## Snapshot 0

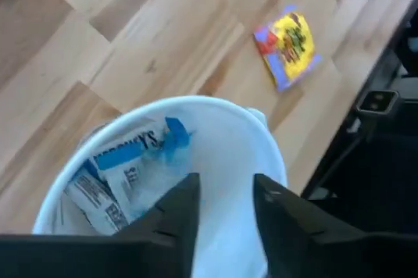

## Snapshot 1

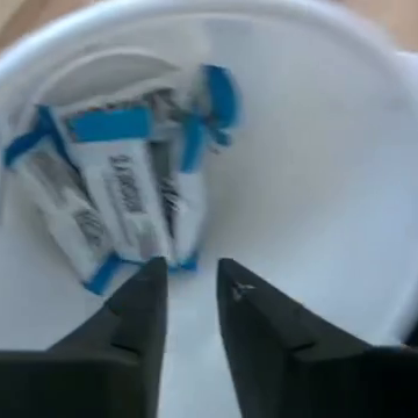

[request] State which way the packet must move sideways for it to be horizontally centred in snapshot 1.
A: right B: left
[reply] A
